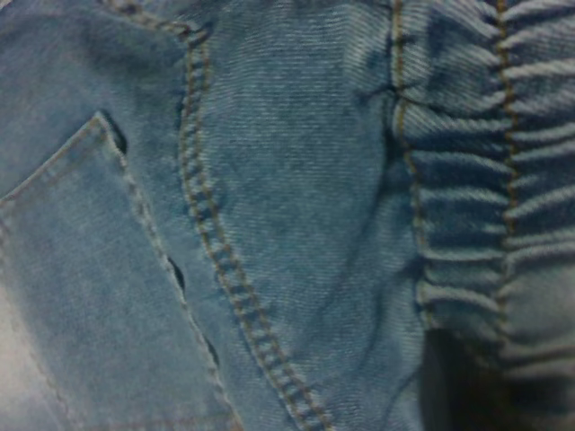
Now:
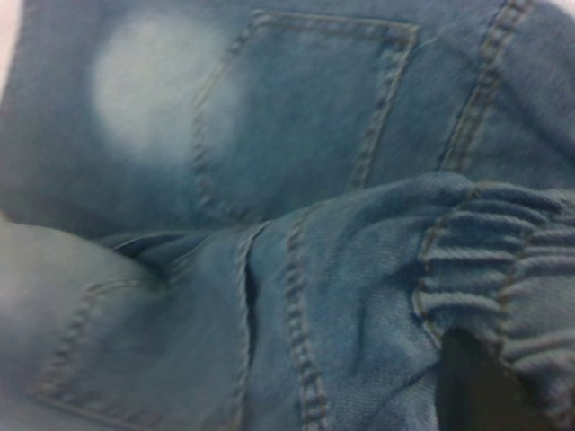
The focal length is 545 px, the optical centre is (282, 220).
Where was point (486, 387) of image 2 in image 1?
on the gripper
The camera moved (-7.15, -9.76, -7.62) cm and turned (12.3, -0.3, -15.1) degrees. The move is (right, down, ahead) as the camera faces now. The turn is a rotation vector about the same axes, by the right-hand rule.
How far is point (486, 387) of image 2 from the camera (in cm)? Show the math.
Same point in image 1: it moves with the camera, so can't triangulate
Depth by eye ≈ 9.6 cm
